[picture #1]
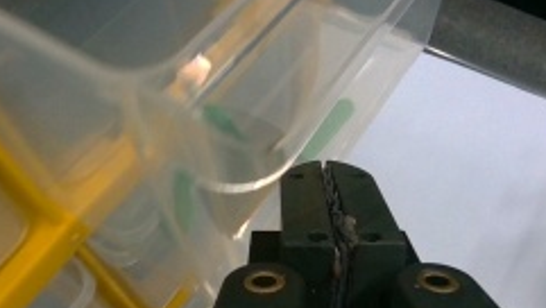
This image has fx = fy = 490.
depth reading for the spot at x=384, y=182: 38.8 cm
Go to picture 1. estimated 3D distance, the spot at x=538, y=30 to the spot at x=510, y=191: 109.8 cm
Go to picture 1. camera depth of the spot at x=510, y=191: 38.1 cm
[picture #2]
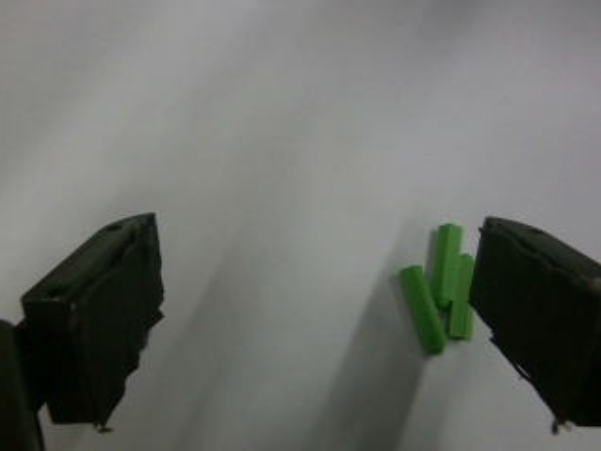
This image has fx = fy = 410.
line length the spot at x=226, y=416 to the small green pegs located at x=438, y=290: 7.0 cm
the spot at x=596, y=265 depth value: 7.1 cm
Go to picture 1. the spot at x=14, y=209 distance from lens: 12.2 cm
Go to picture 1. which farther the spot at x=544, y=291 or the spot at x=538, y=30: the spot at x=538, y=30
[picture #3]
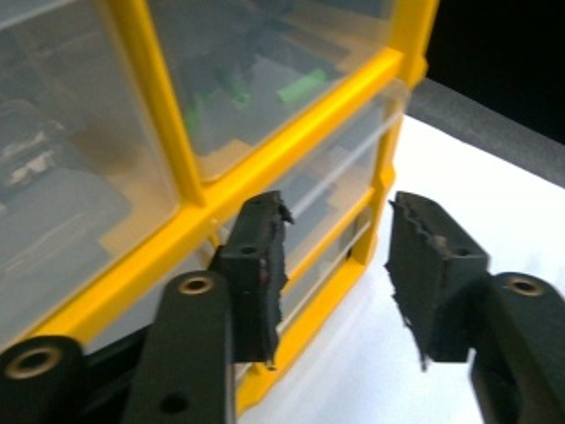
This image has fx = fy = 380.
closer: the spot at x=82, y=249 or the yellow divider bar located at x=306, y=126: the spot at x=82, y=249
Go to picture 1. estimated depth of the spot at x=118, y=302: 18.0 cm
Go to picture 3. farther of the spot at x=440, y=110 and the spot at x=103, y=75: the spot at x=440, y=110
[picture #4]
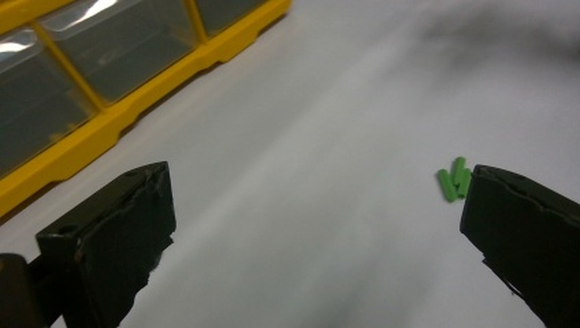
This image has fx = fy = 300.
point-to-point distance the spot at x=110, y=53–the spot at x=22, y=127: 8.6 cm
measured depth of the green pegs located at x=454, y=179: 21.7 cm
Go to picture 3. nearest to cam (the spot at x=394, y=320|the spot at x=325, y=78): the spot at x=325, y=78
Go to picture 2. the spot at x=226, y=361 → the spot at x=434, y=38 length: 14.6 cm
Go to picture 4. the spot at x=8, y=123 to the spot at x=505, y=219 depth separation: 13.6 cm
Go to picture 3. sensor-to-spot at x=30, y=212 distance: 8.6 cm
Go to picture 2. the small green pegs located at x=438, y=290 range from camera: 12.1 cm
